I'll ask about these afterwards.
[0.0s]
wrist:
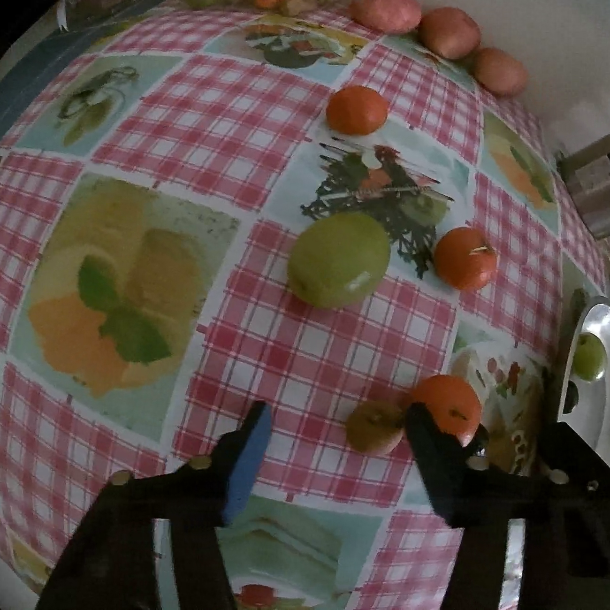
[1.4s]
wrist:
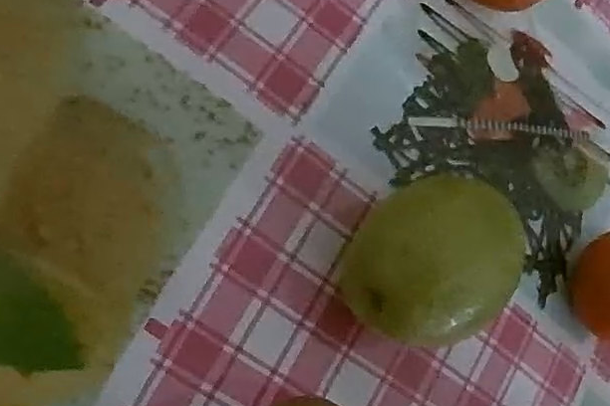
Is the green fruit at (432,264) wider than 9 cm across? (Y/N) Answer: N
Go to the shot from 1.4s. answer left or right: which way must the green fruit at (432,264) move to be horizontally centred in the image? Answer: left
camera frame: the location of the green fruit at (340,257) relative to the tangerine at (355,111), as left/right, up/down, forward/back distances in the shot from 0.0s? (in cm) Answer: 1 cm to the left, 10 cm down, 2 cm back
